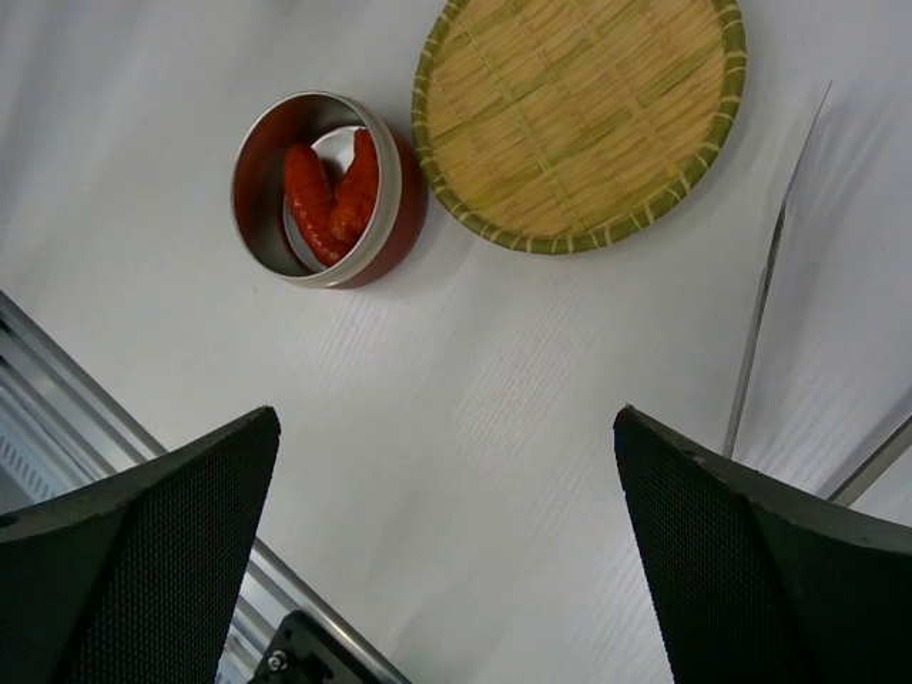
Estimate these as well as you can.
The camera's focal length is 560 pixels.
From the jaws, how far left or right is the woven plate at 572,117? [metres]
right: 0.069
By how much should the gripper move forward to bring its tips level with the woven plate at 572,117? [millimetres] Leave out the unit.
217
